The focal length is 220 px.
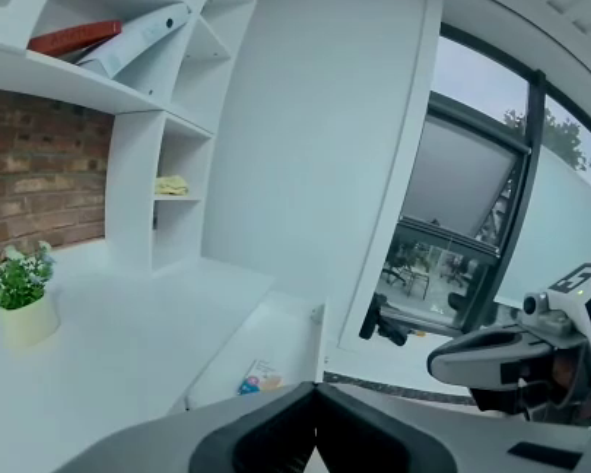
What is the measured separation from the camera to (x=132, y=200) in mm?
618

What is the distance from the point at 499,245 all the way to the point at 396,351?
1.047 metres

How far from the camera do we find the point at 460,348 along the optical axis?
15.4cm

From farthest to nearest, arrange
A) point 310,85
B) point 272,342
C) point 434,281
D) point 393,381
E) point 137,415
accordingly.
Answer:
point 434,281 → point 393,381 → point 310,85 → point 272,342 → point 137,415

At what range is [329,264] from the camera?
1.134 meters

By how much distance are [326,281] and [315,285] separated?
0.199 ft

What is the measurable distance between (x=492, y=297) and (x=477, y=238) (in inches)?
17.38

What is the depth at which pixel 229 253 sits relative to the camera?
1.212 m

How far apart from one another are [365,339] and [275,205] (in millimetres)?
936

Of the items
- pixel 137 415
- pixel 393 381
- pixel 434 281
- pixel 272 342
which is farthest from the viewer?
pixel 434 281

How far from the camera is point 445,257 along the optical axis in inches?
53.04

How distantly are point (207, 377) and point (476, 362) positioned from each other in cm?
54.6

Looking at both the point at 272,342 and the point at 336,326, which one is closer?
the point at 272,342

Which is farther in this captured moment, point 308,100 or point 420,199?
point 420,199

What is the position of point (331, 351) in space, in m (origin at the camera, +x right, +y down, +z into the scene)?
(0.217, 0.689, 1.201)

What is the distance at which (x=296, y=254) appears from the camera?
1147 millimetres

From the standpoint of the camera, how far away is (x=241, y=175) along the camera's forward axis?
3.754 feet

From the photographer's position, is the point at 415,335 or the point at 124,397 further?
the point at 415,335

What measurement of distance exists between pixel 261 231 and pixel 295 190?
27.1cm

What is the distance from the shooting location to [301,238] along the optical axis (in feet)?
3.719

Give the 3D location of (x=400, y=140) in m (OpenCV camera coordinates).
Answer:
(0.502, -0.485, 1.003)

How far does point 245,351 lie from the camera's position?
0.584 m

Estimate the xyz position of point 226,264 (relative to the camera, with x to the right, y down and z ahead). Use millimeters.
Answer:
(-289, 114, 906)
